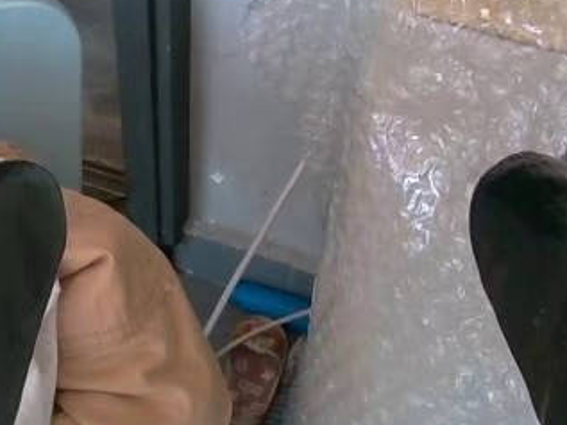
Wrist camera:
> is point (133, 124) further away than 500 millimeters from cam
Yep
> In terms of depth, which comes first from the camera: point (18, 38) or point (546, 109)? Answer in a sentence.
Of the two, point (18, 38) and point (546, 109), the one nearest the camera is point (546, 109).
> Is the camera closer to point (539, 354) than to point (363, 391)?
Yep
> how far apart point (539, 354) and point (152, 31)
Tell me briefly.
Straight-line distance, point (539, 354) to point (152, 31): 782 millimeters.
